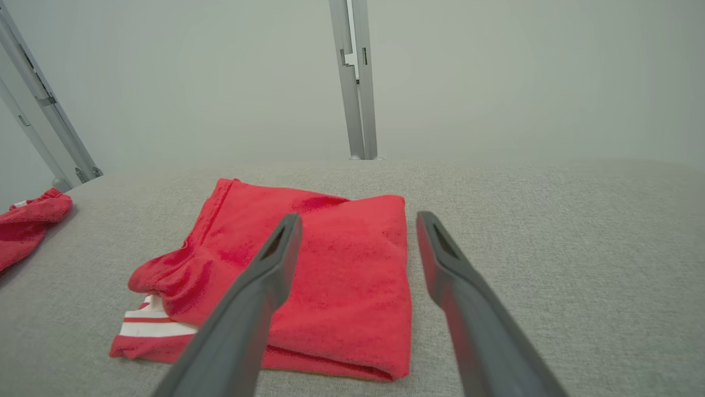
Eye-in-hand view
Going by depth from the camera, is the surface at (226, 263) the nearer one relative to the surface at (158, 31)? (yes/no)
yes

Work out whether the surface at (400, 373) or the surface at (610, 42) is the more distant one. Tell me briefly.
The surface at (610, 42).

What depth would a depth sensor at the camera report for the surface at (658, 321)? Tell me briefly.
187 millimeters or so.

